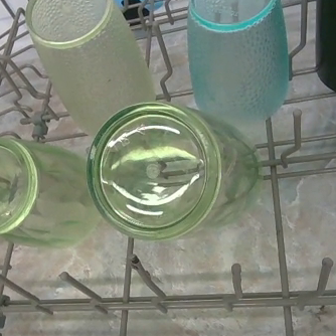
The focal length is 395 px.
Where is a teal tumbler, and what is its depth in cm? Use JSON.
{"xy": [240, 39], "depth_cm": 23.1}
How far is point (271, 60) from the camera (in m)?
0.257
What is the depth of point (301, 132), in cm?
34.0
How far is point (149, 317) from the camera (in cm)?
30.0
